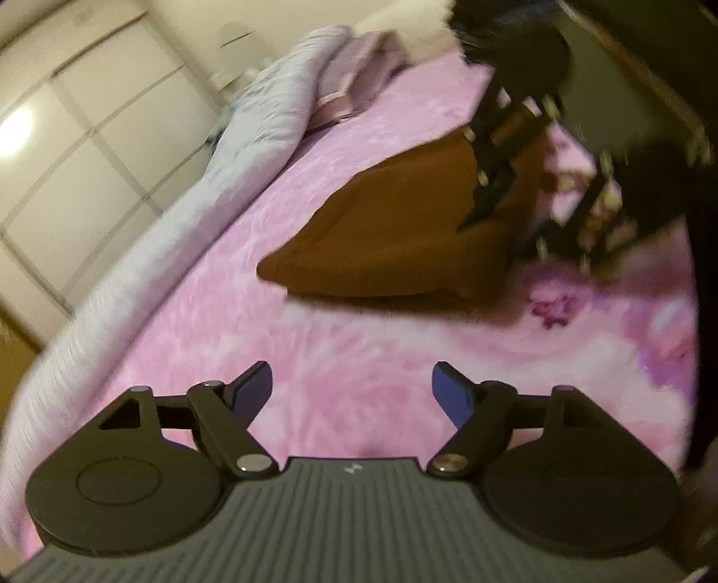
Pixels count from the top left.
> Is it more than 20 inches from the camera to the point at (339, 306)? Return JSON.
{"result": false}
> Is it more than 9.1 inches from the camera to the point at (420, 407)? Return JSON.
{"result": false}
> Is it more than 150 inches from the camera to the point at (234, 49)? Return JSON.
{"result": false}
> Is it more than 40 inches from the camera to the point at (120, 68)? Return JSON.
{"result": true}
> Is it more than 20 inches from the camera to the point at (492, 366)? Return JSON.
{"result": false}
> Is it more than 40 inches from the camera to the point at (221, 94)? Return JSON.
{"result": true}
